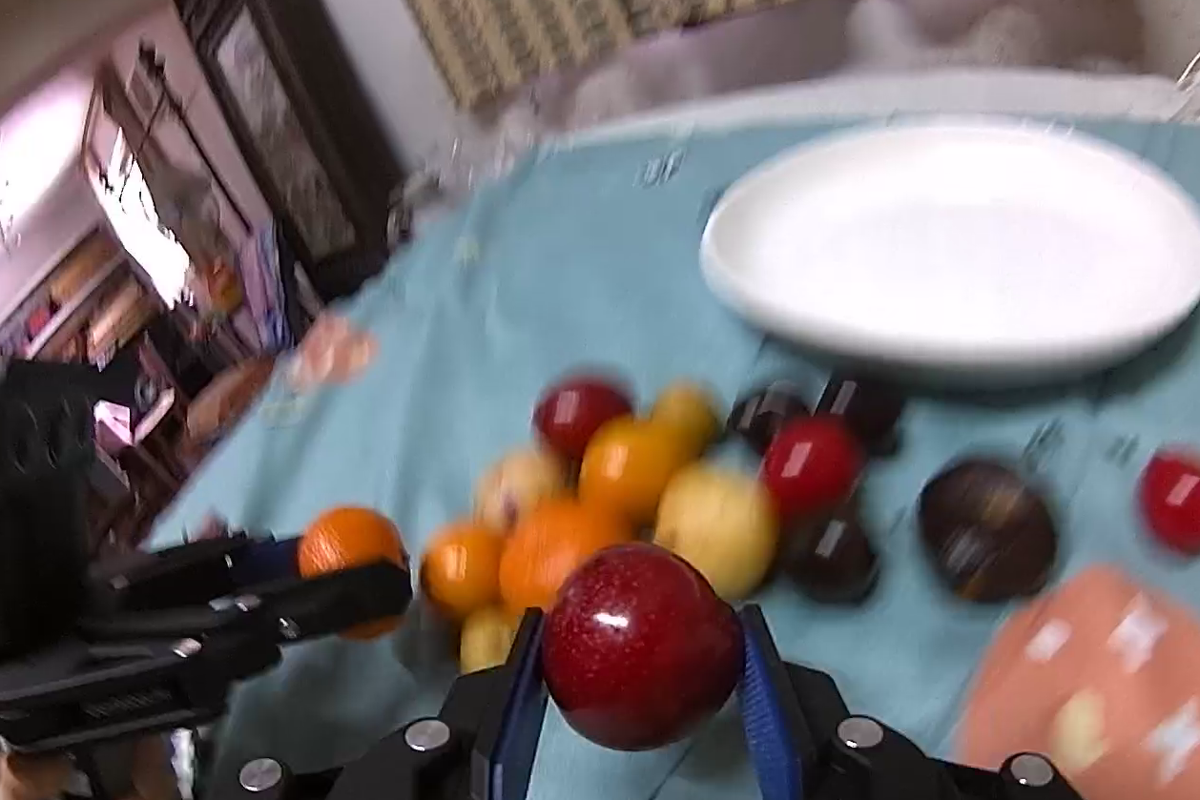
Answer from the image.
With x increasing rightward, is the step dx from the lone dark fruit located at x=987, y=529 to the image centre positive?
A: no
B: yes
A
If things can only be pushed rightward in the camera's view, which of the lone dark fruit located at x=987, y=529 or the red apple located at x=642, y=647 should be pushed to widen the gap between them?
A: the lone dark fruit
B: the red apple
A
